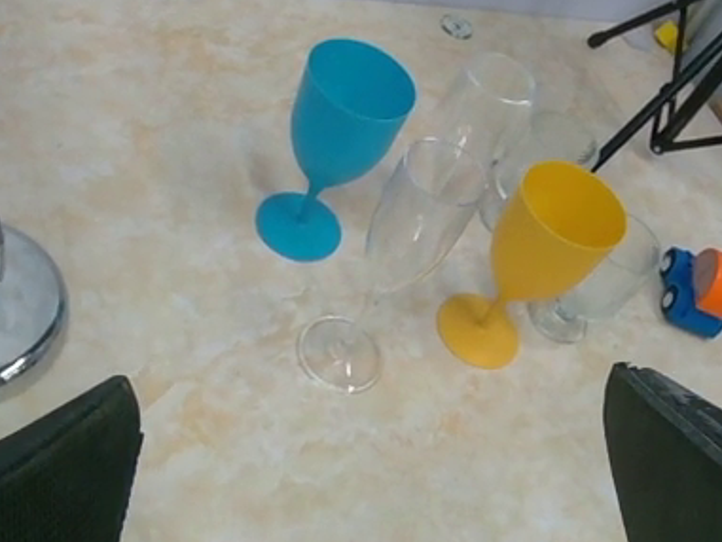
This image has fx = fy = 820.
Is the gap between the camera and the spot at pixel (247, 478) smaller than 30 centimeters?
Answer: No.
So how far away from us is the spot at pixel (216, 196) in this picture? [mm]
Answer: Depth: 695 millimeters.
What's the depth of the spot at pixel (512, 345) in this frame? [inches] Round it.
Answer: It's about 27 inches away.
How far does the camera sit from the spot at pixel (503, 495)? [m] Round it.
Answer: Roughly 0.61 meters.
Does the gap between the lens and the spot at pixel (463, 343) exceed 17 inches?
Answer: Yes.
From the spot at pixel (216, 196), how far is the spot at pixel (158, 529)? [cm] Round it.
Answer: Around 29 centimeters.
